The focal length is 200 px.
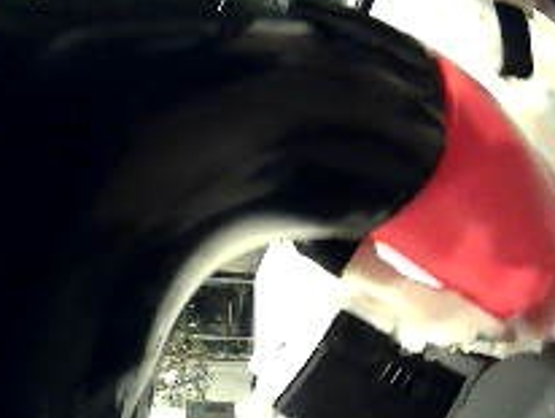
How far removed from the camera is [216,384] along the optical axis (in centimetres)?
237.4

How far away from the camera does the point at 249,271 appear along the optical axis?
2.901m

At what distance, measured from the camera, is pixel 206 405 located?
6.676 feet

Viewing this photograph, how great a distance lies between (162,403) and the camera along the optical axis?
1.320 meters
